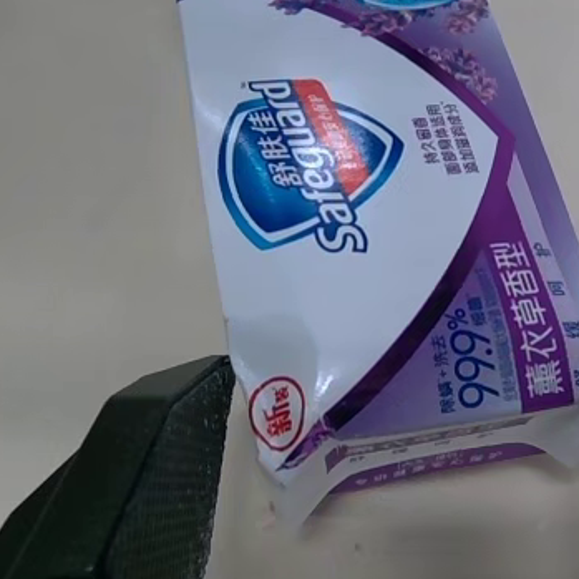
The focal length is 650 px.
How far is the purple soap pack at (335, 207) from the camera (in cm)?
10.6
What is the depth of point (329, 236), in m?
0.098
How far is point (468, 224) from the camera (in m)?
0.100
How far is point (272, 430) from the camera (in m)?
0.085
